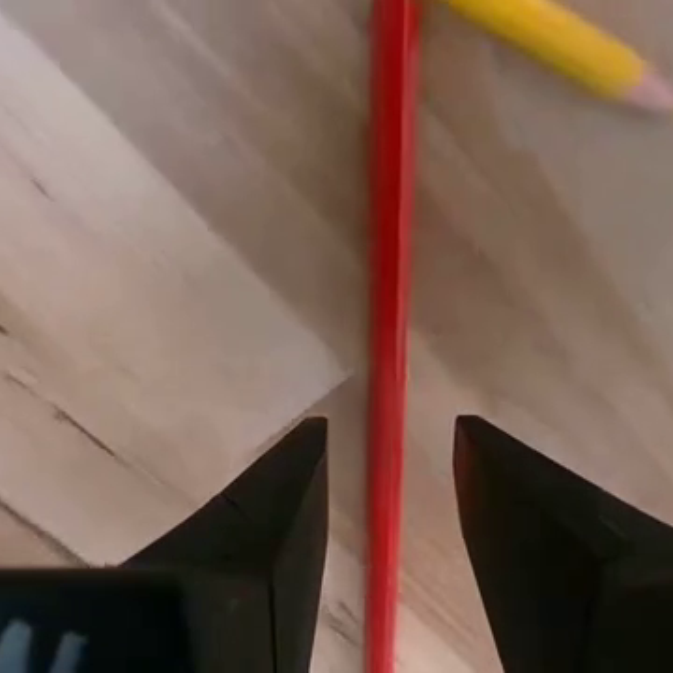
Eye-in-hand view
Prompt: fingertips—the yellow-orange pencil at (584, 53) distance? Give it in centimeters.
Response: roughly 7.0 cm

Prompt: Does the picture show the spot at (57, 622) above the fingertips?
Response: no

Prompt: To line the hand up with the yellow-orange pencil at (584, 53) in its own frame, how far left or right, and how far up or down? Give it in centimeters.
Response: right 2.7 cm / up 6.4 cm

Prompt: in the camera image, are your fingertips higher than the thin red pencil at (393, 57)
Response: no

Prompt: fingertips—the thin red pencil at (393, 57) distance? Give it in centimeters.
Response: roughly 6.6 cm

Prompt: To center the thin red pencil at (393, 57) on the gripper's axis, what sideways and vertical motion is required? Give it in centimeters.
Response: left 0.2 cm / up 6.4 cm

